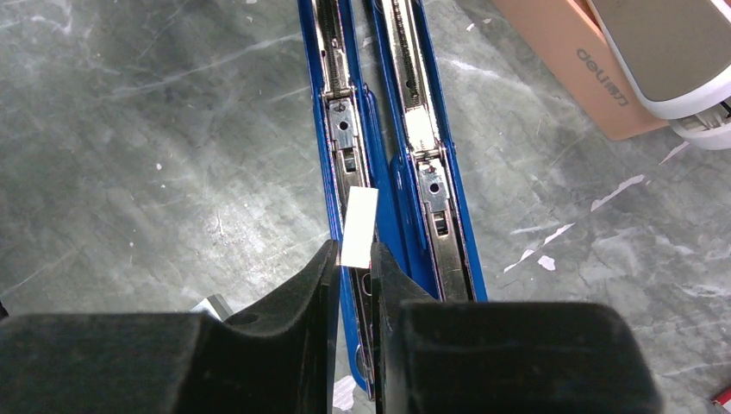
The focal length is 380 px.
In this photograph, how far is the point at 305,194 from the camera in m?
0.195

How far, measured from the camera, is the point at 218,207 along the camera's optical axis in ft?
0.648

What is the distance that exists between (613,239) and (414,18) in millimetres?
143

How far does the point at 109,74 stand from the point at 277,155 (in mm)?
105

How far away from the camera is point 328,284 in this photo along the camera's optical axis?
100mm

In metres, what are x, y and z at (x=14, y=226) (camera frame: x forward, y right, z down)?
(0.206, -0.199, 0.012)

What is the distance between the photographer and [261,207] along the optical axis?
196 millimetres

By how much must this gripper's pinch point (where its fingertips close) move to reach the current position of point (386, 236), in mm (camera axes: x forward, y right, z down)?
(25, 12, -4)

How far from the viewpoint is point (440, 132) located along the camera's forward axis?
165 millimetres

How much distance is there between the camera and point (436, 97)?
16.7cm

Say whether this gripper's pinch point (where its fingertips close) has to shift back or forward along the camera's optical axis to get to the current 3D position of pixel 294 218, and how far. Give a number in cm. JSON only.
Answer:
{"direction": "forward", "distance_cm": 4.5}

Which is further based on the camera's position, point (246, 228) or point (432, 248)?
point (246, 228)

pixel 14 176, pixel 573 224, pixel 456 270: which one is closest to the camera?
pixel 456 270

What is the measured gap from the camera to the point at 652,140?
183mm

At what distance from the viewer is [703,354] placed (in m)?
0.180

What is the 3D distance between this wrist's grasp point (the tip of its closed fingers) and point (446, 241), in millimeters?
42

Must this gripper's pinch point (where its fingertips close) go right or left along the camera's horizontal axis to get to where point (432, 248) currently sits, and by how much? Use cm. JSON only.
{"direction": "right", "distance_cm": 3.2}

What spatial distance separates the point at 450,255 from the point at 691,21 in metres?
0.113

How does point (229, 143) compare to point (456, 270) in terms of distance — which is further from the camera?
point (229, 143)

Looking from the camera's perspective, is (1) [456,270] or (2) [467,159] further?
(2) [467,159]

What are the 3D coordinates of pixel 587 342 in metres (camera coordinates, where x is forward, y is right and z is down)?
(0.032, 0.019, 0.012)

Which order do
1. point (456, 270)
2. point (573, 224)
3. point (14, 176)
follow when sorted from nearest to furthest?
1. point (456, 270)
2. point (573, 224)
3. point (14, 176)

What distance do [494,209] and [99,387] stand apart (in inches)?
7.04

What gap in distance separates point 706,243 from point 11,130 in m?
0.370

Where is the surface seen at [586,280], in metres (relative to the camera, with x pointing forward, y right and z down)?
(0.184, 0.106, 0.037)

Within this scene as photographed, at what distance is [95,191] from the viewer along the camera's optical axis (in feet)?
0.665

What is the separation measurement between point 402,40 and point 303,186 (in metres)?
0.086
